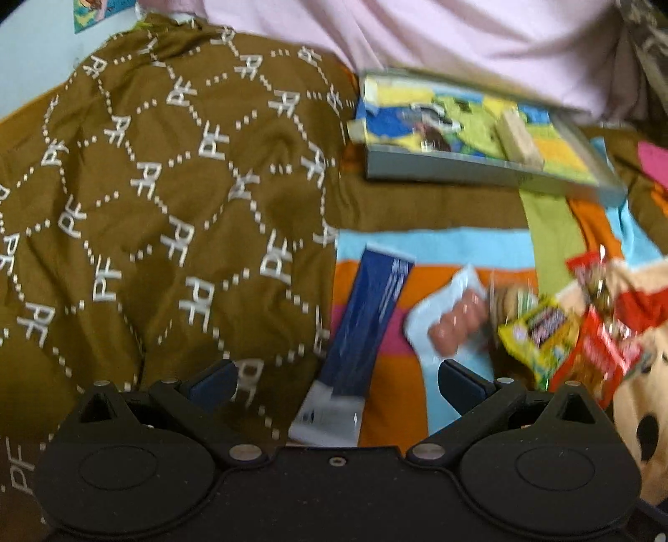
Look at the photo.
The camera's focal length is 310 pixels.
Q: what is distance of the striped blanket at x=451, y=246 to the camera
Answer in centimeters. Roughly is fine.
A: 27
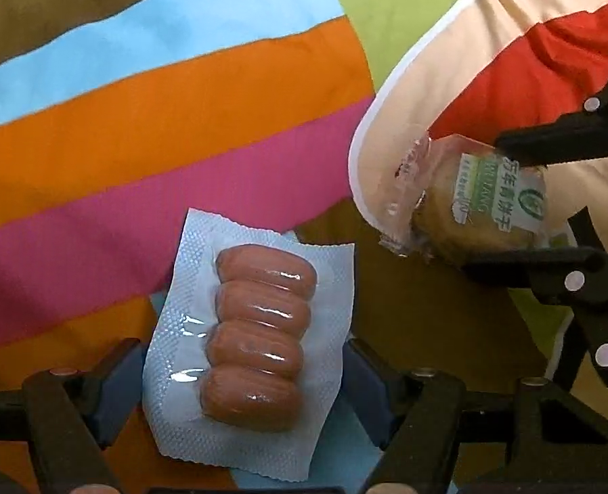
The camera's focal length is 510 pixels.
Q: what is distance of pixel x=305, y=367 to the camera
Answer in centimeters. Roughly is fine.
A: 16
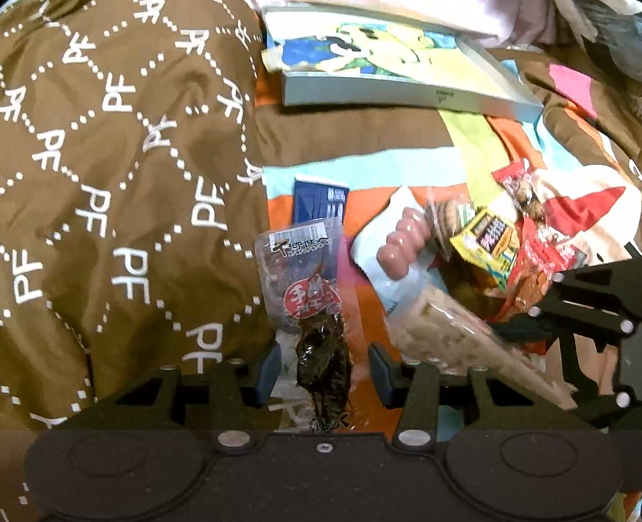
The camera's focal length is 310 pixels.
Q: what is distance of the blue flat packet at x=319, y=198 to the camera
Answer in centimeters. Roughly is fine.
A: 24
